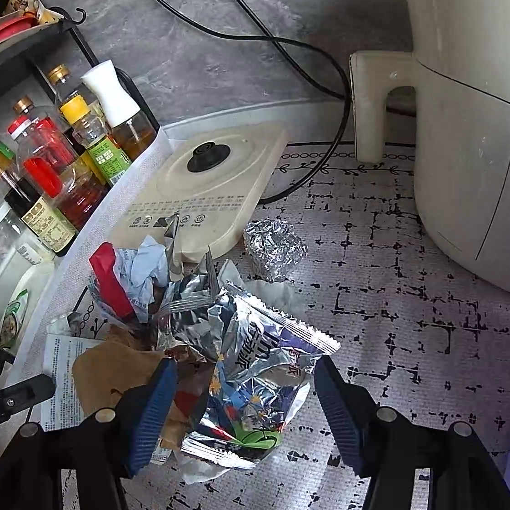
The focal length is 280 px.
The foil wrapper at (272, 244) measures four centimetres across.
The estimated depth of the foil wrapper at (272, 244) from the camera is twenty centimetres.
